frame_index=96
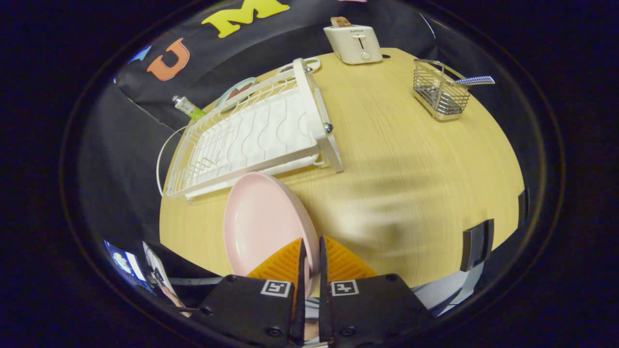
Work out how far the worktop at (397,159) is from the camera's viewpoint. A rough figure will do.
19cm
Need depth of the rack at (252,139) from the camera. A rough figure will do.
30cm
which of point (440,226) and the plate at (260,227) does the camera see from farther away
the plate at (260,227)
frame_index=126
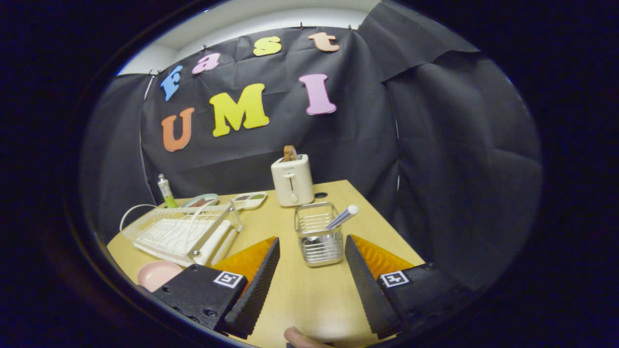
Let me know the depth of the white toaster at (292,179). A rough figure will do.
48cm
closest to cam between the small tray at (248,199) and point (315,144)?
the small tray at (248,199)
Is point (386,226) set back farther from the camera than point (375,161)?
nope
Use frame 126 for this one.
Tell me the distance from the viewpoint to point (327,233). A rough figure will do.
22cm
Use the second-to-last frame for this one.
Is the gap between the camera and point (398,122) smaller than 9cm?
nope
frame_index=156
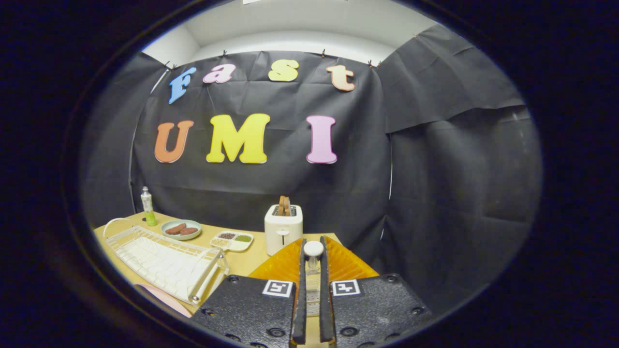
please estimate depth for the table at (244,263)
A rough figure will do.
39cm
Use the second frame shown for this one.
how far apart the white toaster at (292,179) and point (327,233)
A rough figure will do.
29cm
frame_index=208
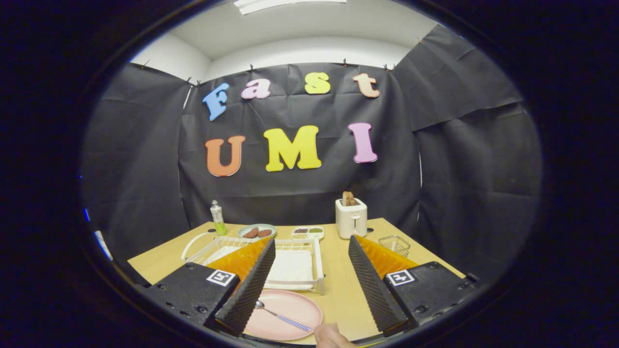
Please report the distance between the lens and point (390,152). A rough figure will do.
97cm
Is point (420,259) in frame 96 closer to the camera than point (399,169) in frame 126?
yep
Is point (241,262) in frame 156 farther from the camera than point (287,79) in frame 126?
nope
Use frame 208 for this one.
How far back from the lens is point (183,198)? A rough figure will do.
83cm
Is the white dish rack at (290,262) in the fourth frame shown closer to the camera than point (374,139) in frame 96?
nope
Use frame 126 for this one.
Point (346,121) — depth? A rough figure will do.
78cm
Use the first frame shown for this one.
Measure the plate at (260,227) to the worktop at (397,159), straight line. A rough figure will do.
22cm
